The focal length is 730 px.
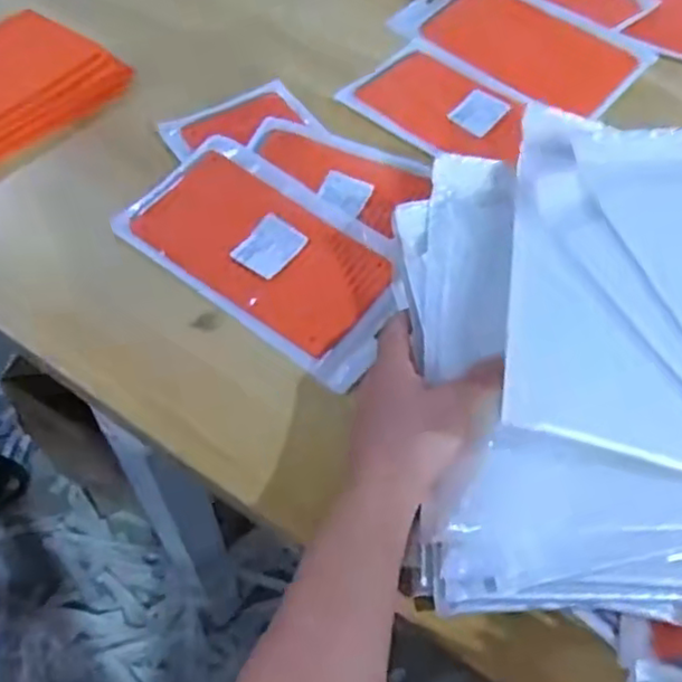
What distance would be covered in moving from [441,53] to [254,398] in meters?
0.415

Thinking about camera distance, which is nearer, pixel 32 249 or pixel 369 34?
pixel 32 249

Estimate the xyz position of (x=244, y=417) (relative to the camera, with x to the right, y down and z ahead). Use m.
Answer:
(-0.066, 0.052, 0.492)

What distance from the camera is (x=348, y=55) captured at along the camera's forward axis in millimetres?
714

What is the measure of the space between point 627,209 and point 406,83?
0.309 metres

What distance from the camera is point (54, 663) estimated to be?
3.344ft

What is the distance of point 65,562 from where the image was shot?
42.83 inches

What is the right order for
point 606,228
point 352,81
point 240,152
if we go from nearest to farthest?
point 606,228, point 240,152, point 352,81

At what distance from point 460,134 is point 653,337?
312mm

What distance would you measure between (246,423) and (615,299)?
0.247 meters

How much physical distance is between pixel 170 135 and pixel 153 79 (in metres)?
0.078

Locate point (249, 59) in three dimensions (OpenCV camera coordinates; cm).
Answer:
(-8.7, -26.8, 70.4)

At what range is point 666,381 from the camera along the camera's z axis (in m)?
0.386

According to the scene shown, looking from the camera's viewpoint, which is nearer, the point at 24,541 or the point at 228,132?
the point at 228,132

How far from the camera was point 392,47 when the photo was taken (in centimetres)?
72.5

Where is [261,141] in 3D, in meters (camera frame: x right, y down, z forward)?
(-0.067, -0.167, 0.616)

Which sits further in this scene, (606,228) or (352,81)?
(352,81)

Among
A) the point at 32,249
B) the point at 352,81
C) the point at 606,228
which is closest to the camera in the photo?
the point at 606,228

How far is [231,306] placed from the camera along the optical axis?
53.4 cm

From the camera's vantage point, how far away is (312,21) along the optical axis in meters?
0.734

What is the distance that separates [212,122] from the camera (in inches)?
25.40

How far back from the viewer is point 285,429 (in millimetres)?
491

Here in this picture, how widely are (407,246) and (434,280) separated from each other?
3.3 cm
